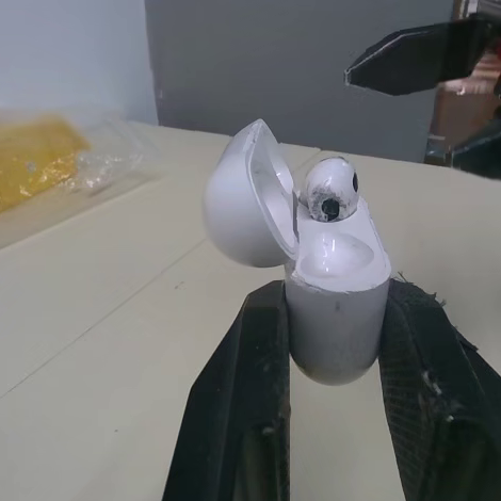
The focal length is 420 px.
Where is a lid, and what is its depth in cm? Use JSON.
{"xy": [248, 201], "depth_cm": 7.3}
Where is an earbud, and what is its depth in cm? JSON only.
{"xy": [332, 186], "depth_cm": 8.3}
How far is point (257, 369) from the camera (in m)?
0.07
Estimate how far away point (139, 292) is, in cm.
30.7
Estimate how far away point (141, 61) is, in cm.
82.7
